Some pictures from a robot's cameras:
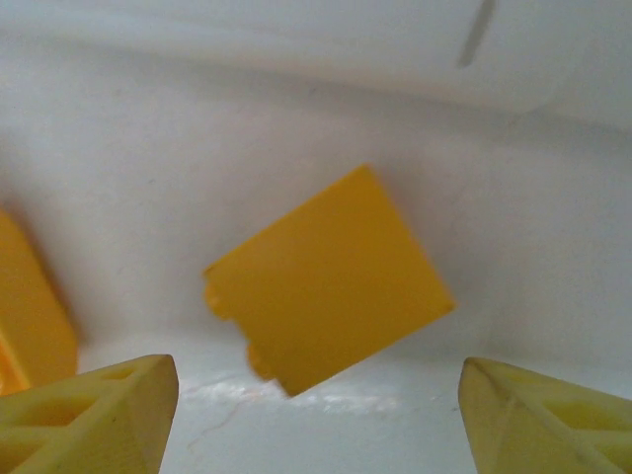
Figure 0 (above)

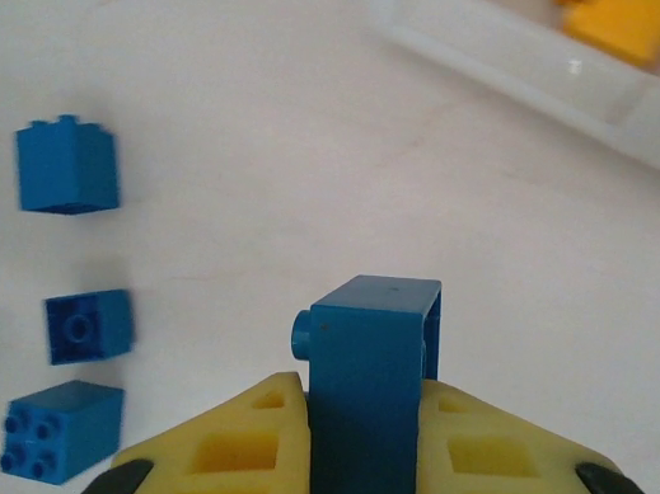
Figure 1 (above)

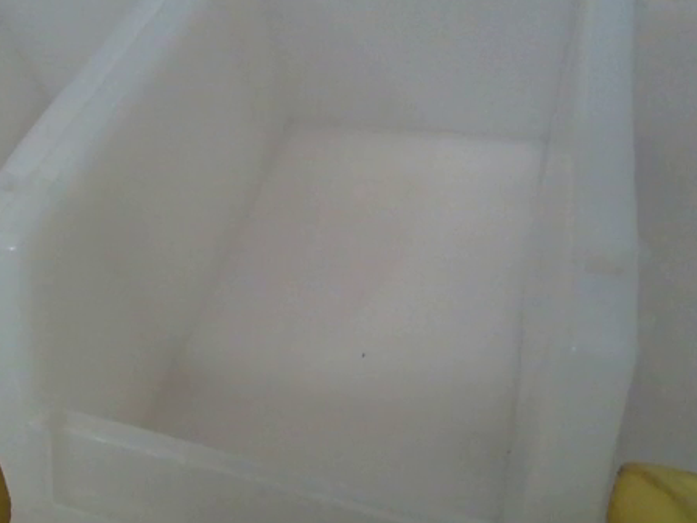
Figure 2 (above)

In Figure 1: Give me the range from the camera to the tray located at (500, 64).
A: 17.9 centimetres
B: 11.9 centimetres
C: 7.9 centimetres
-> A
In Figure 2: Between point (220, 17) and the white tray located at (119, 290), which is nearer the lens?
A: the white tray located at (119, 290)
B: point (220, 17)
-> A
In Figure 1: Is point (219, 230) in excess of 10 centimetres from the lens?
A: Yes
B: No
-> A
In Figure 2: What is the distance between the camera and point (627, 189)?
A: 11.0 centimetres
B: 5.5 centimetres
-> A
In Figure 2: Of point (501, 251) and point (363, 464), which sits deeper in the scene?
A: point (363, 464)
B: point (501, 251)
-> B
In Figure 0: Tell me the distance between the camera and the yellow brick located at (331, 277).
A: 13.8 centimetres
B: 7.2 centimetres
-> B
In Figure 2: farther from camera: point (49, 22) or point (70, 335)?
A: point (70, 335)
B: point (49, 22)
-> B
